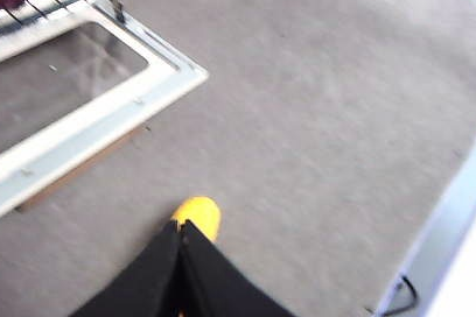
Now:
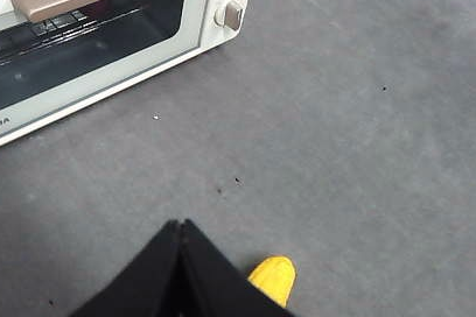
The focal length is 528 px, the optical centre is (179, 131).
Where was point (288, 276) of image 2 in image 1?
[213, 218]
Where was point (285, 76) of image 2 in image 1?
[187, 26]
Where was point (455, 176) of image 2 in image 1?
[356, 113]
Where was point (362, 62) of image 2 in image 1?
[260, 12]
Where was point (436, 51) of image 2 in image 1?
[327, 2]
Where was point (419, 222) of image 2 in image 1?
[329, 157]
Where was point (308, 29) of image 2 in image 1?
out of view
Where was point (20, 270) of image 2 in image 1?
out of view
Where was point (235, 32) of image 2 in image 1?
out of view
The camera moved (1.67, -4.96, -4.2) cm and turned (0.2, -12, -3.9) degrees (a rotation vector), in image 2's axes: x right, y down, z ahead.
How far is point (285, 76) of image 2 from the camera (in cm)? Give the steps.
In image 1: (187, 26)
Lens distortion: small
With the camera's turn undone = (187, 26) rotated by (-0.2, 12, 3.9) degrees = (307, 30)
Shift in y = 30 − 76 = -46 px
Pixels from centre = 30 − 131 = -101 px
Depth = (focal length × move down − pixels from centre × move ahead) ÷ shift = (528 × (-4.96) − (-101) × (-4.2)) ÷ (-46) = (-2618.88 − 424.2) ÷ (-46) = -3043.08 ÷ (-46) = 66.2 cm
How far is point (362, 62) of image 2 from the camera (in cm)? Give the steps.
In image 1: (260, 12)
Lens distortion: small
With the camera's turn undone = (260, 12) rotated by (-0.2, 12, 3.9) degrees = (387, 17)
Shift in y = 17 − 62 = -45 px
Pixels from centre = 17 − 131 = -114 px
Depth = (focal length × move down − pixels from centre × move ahead) ÷ shift = (528 × (-4.96) − (-114) × (-4.2)) ÷ (-45) = (-2618.88 − 478.8) ÷ (-45) = -3097.68 ÷ (-45) = 68.8 cm
